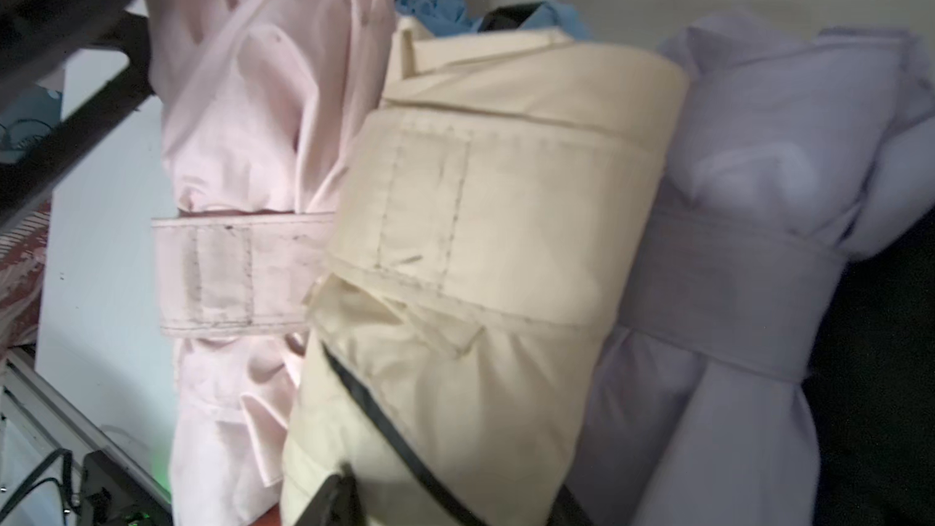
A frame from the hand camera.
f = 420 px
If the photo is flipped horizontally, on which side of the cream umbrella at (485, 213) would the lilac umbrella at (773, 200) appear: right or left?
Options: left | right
left
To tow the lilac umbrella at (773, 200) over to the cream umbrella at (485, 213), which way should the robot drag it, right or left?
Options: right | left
left
